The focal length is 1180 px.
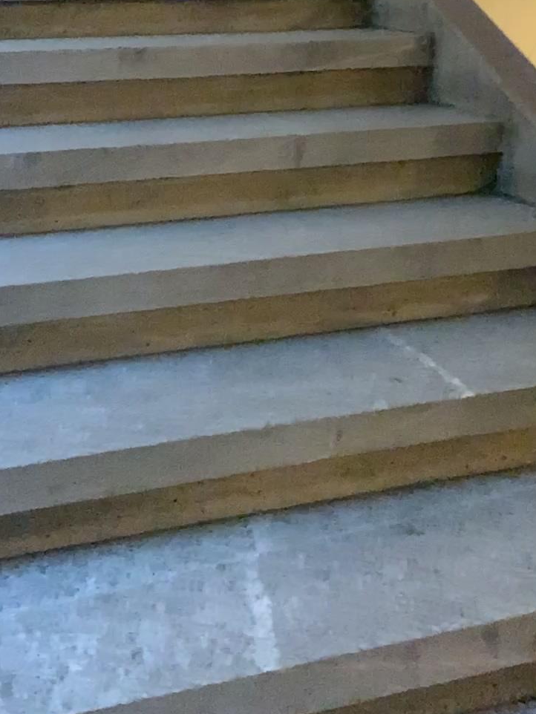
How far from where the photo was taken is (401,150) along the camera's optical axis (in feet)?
7.46

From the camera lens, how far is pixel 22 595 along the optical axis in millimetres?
1516

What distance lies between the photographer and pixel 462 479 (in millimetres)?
1795

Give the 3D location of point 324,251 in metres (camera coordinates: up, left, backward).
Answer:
(0.18, -0.09, -1.97)

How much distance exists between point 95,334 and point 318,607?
2.07 feet

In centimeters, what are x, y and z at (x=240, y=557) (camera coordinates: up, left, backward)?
(-26, 4, -161)

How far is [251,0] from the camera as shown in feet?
9.17

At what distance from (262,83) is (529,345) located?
913mm

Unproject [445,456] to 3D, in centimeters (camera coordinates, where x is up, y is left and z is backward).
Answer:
(-15, -26, -176)

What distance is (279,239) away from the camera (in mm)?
2019

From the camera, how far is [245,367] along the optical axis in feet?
6.11

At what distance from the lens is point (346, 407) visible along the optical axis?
1.70 meters

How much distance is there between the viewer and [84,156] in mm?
2139

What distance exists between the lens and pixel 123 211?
2.15 metres
